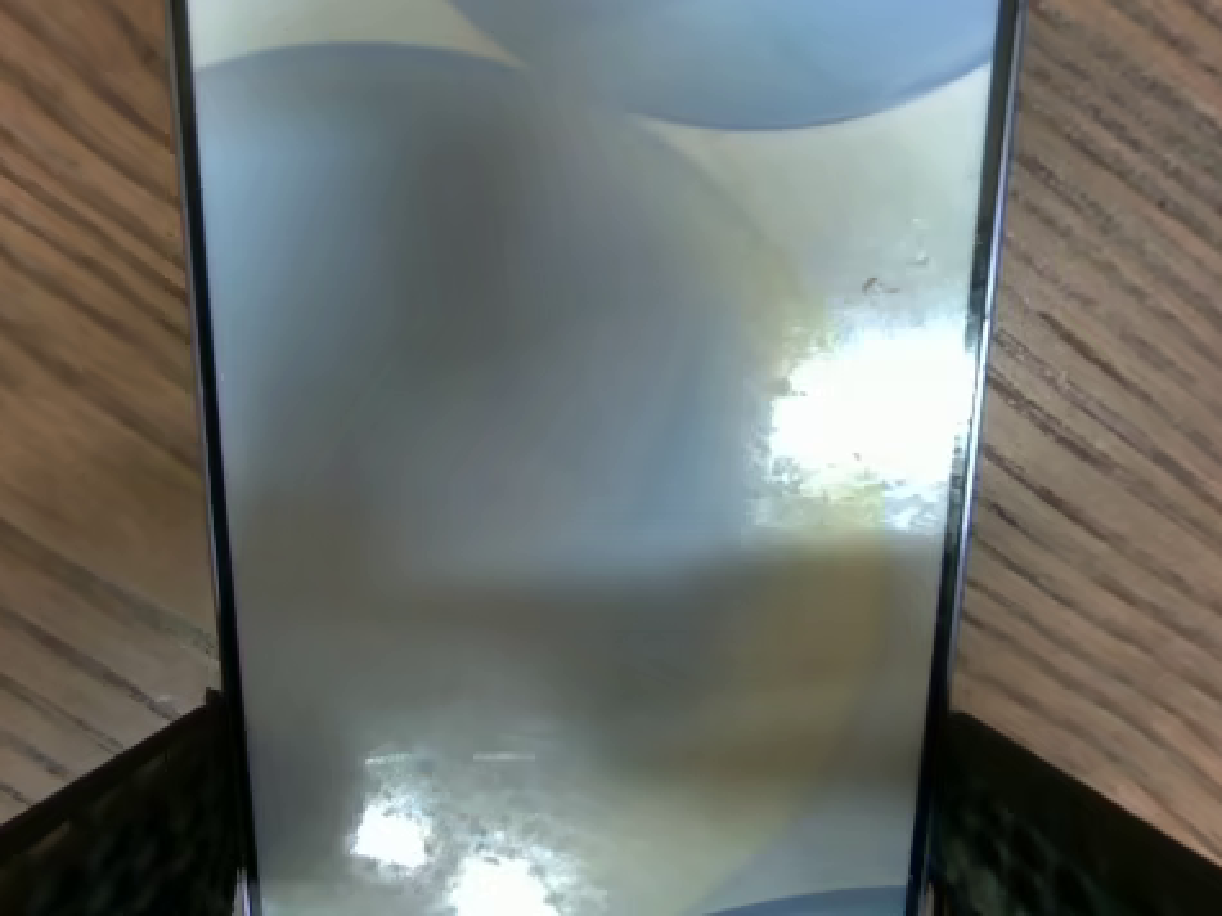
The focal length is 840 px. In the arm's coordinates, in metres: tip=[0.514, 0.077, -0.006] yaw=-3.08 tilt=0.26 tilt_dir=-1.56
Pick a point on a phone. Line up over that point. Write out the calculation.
Phone: at (595, 217)
Where the gripper would land: (570, 750)
Offset right in the image ≈ 0.002 m
Offset up in the image ≈ 0.057 m
Image right, in the arm's axes = (cos(yaw), sin(yaw)) = (cos(-3.08), sin(-3.08)) = (-0.998, -0.062)
Image up, in the arm's axes = (-sin(yaw), cos(yaw)) = (0.062, -0.998)
Move = offset right · image right + offset up · image up = 0.002 · (-0.998, -0.062) + 0.057 · (0.062, -0.998) = (0.002, -0.057) m
Goal = tip + move = (0.514, 0.077) + (0.002, -0.057) = (0.516, 0.020) m
Distance to move = √(0.002² + (-0.057)²) = 0.057 m
Lined up to begin with (within 0.02 m)? 0.057 ≥ 0.02, so no
